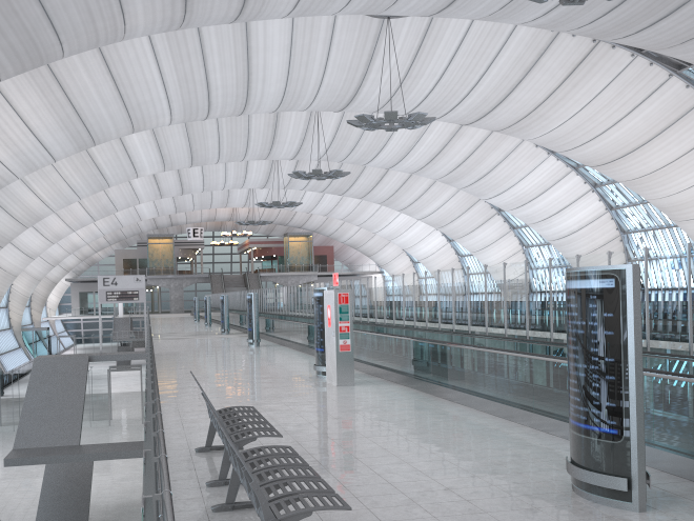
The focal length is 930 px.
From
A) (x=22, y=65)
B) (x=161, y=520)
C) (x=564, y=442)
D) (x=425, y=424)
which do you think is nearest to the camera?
(x=161, y=520)

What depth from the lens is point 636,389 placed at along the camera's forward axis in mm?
6957

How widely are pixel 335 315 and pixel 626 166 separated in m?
39.6

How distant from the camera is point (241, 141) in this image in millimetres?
64284

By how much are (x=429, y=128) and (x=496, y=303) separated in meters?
48.6

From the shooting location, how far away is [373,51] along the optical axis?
147ft

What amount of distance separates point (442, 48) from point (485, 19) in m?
8.69

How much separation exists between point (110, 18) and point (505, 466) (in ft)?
79.0

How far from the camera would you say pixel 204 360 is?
26.1m

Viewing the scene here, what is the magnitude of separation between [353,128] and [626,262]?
52.9 meters

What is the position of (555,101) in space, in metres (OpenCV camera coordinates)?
(10.93, -8.29, 48.89)

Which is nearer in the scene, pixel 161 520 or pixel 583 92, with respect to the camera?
pixel 161 520

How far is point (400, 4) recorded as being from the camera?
1321 inches

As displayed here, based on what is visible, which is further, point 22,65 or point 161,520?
point 22,65

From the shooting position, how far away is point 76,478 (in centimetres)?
2865

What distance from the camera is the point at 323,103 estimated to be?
5024 cm

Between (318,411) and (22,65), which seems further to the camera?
(22,65)

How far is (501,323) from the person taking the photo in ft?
55.0

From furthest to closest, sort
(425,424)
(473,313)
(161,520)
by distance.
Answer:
(473,313) > (425,424) > (161,520)

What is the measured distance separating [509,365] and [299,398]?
177 inches

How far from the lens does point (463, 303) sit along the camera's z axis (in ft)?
61.6

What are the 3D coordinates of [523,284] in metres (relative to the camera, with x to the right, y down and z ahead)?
(2.99, 0.41, 15.74)

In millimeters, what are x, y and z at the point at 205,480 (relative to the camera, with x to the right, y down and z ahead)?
(-1335, 2077, 8768)
